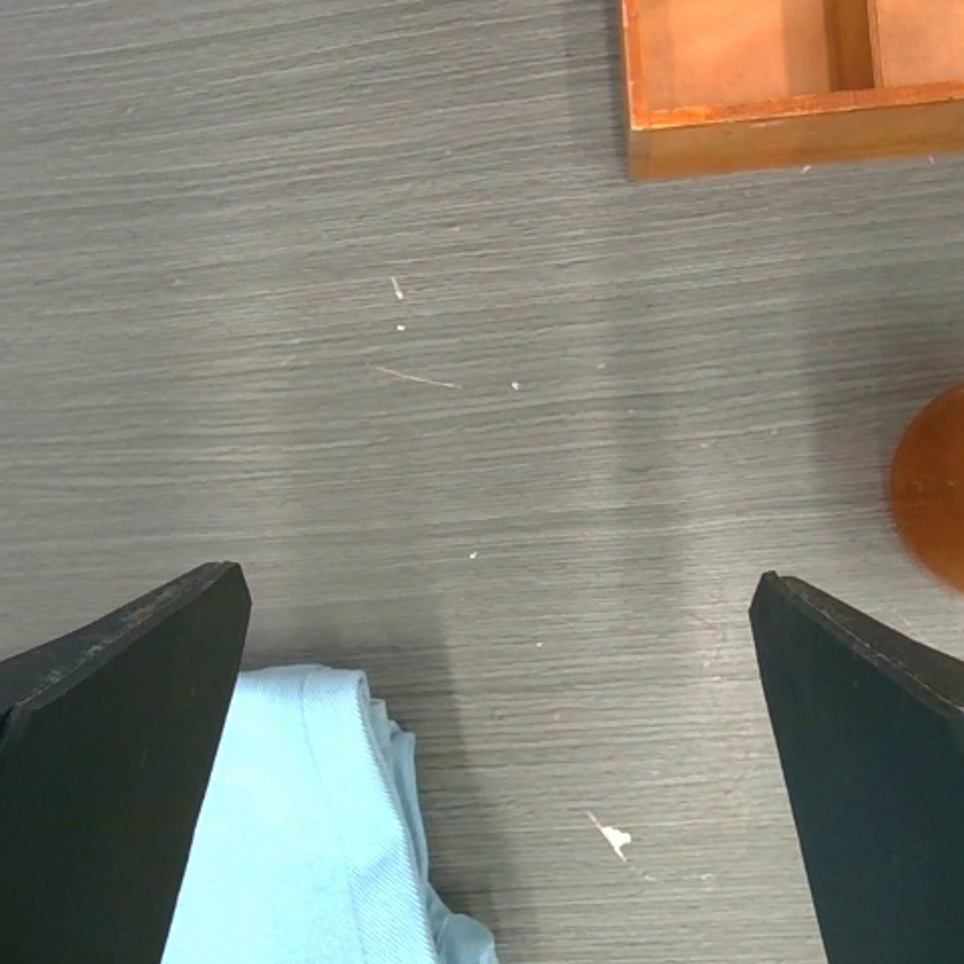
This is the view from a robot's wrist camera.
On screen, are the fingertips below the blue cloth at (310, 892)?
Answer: No.
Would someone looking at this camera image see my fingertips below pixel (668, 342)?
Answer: Yes.
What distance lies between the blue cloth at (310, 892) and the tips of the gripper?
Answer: 209 millimetres.
